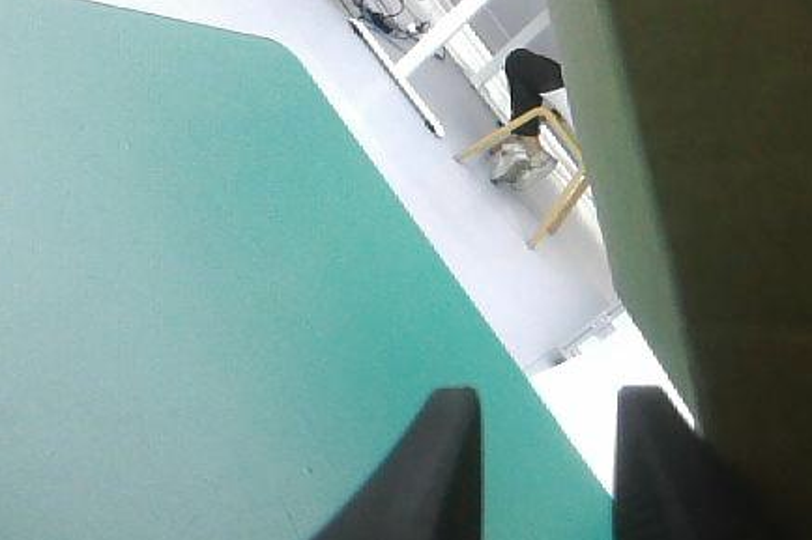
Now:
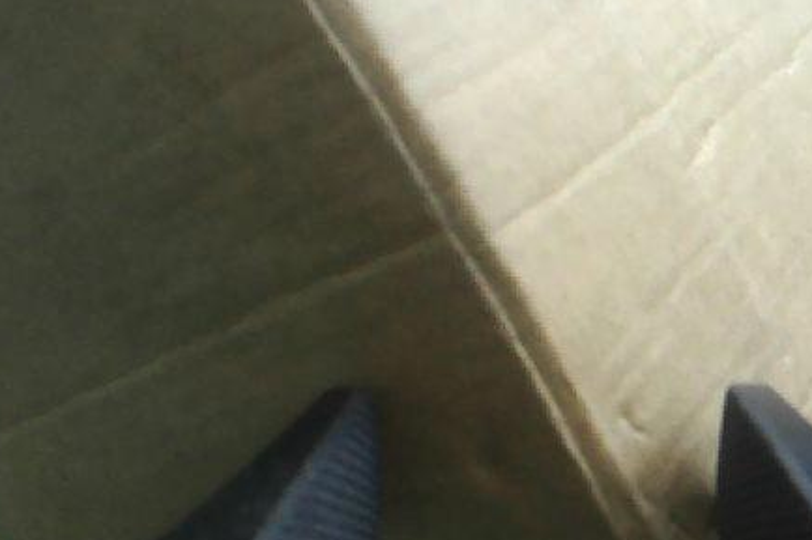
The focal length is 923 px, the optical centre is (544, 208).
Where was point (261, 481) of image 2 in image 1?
on the gripper
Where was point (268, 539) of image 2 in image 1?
on the gripper
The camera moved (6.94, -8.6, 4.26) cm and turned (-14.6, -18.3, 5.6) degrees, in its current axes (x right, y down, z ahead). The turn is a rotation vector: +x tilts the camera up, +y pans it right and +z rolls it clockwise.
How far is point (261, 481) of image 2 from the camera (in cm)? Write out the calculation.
In image 1: it moves with the camera, so can't triangulate
Depth ≈ 9.1 cm
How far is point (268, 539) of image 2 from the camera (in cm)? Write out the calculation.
In image 1: it moves with the camera, so can't triangulate
Depth ≈ 8.1 cm
